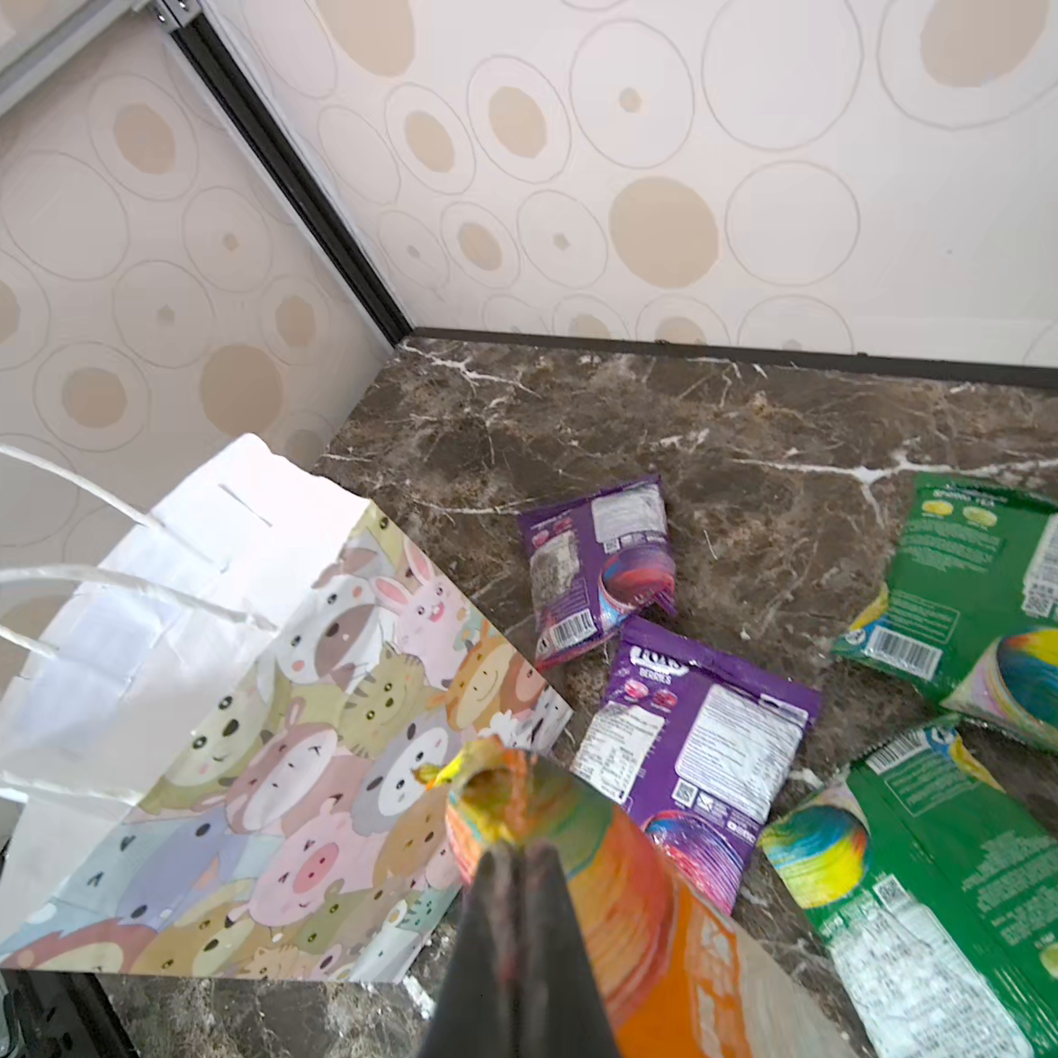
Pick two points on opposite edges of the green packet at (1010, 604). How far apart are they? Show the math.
Real size ≈ 14.2 cm
Endpoints: (970, 715), (1050, 499)
Size in the image = √((1050 - 970)² + (715 - 499)²) = 230 px
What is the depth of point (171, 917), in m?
0.25
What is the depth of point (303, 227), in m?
0.76
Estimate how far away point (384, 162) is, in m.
0.65
